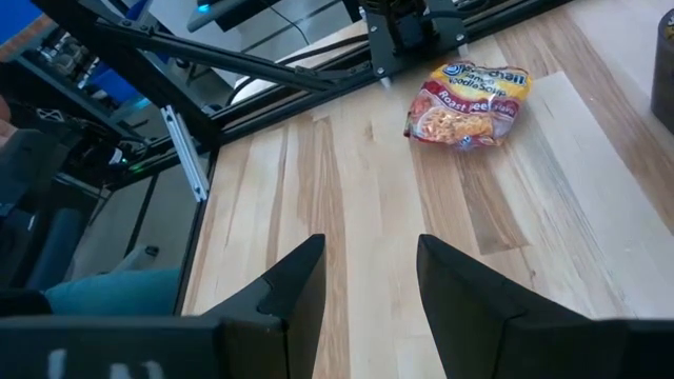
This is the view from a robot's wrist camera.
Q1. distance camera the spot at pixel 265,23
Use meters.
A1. 2.608 meters

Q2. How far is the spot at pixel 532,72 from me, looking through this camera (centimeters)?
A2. 38.0 centimeters

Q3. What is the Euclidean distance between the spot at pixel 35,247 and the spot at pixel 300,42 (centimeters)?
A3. 173.2 centimeters

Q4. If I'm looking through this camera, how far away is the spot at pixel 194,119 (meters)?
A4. 0.547 meters

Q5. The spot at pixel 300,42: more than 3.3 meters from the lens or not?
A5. No

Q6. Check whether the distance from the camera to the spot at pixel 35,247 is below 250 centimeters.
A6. Yes

